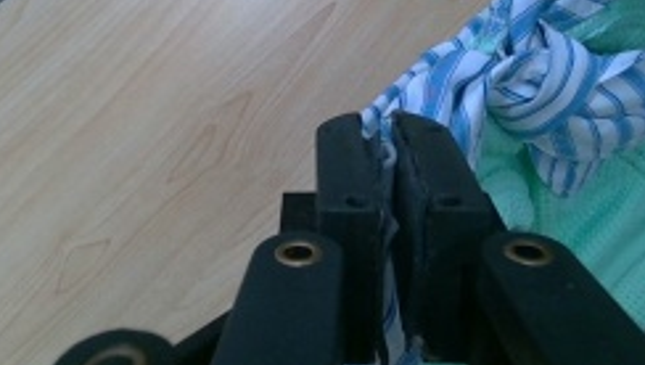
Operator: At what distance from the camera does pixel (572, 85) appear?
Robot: about 11cm
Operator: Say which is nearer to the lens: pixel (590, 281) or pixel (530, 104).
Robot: pixel (590, 281)
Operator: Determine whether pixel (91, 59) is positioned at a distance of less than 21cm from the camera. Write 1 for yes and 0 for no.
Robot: 0
